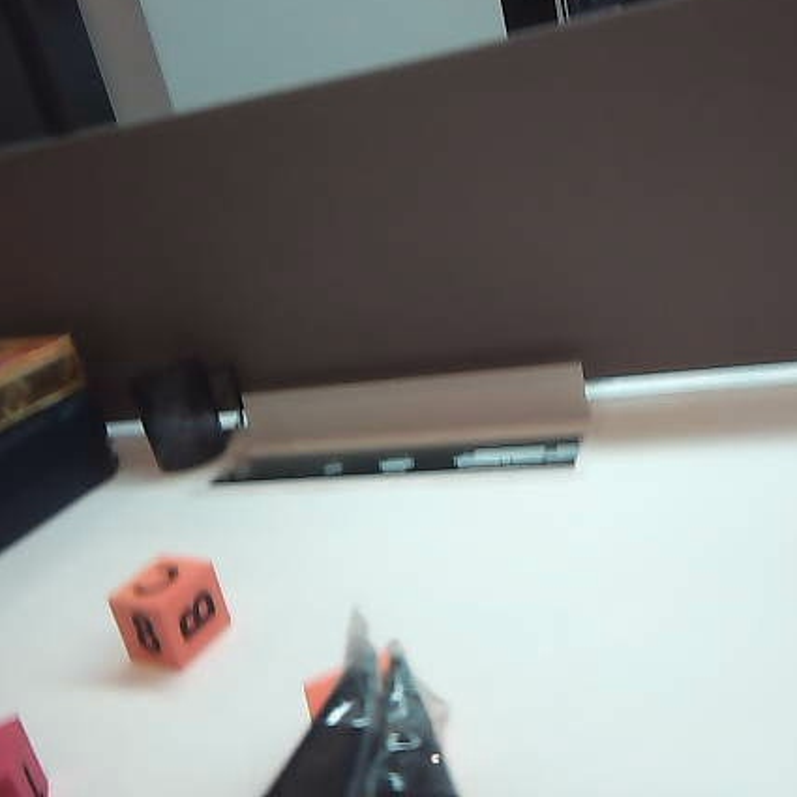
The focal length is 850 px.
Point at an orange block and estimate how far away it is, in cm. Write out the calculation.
Location: (171, 610)
Edges: (152, 563), (191, 660)
Apparent size = √((191 - 152)² + (660 - 563)²) = 105 px
Actual size ≈ 7.4 cm
Distance from the camera = focal length × actual size / apparent size = 850 × 7.4 / 105 = 59.9 cm
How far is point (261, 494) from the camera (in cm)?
80.2
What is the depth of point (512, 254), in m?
0.797
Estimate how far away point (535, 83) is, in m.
0.726
